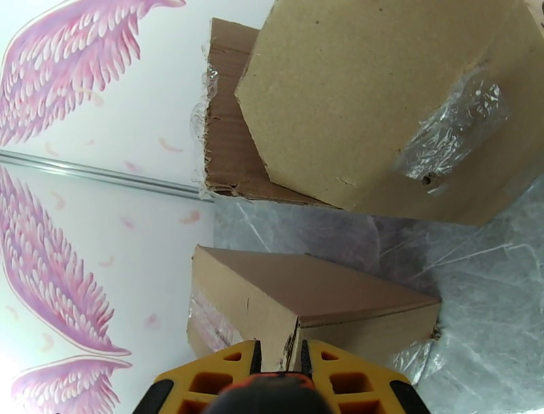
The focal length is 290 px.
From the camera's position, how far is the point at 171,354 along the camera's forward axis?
0.661 meters

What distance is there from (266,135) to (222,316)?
0.580 ft

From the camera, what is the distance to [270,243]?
51.7 cm

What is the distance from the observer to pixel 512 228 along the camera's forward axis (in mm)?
171

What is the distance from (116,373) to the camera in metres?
0.561

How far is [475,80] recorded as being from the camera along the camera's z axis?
0.074m

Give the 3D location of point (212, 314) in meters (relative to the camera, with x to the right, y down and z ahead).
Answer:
(-0.062, 0.099, 0.246)

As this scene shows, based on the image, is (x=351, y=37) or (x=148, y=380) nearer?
(x=351, y=37)

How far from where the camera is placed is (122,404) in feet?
1.721

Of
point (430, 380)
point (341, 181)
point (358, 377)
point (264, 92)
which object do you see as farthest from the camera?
point (430, 380)

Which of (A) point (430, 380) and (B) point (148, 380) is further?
(B) point (148, 380)

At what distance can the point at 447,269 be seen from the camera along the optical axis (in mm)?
224

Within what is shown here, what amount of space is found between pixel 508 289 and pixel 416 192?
14.6 centimetres

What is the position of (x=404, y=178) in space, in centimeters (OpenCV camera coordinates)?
(5.4, -1.2, 11.5)

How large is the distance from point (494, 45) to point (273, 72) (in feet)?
0.260

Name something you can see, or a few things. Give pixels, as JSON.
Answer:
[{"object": "knife handle", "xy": [279, 393]}, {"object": "box", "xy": [319, 292]}]

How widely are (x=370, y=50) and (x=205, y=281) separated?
253 millimetres

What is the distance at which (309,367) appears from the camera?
2.80 inches
